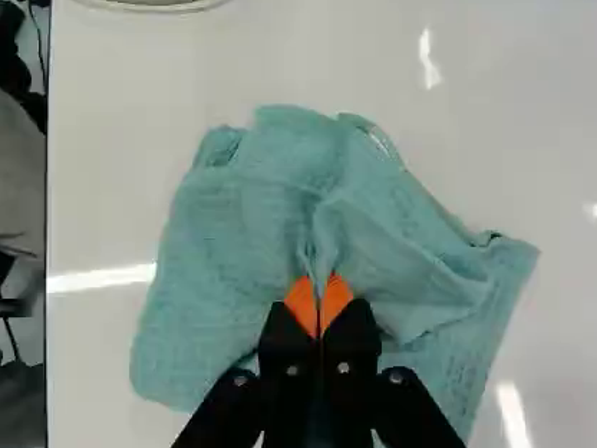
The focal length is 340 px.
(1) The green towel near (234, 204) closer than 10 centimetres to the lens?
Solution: no
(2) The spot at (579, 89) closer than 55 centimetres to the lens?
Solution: yes
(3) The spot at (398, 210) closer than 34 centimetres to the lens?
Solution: yes
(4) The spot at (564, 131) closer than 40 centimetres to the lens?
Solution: yes
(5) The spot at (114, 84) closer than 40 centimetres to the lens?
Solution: yes
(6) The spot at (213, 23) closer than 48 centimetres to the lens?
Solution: yes
